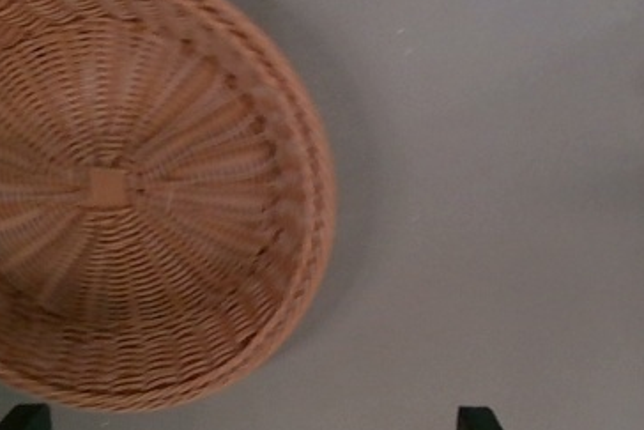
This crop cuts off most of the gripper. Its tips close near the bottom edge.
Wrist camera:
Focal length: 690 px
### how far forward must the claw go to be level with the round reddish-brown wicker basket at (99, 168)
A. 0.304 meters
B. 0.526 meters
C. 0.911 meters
A

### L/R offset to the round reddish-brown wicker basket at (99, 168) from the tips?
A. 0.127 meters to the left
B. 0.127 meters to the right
A

